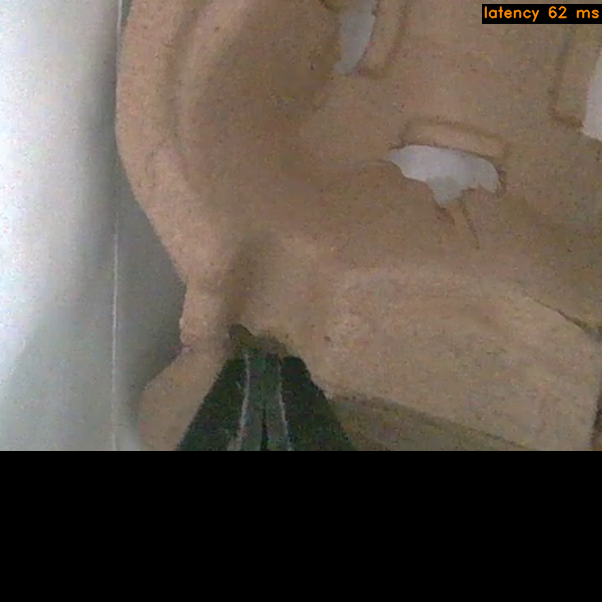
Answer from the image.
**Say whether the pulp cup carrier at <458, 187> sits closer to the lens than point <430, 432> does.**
No

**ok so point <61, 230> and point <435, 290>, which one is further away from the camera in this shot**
That's point <61, 230>.

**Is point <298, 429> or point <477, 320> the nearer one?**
Point <298, 429>.

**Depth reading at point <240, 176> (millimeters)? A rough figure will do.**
Roughly 109 mm.

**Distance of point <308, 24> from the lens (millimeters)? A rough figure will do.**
Around 115 mm.

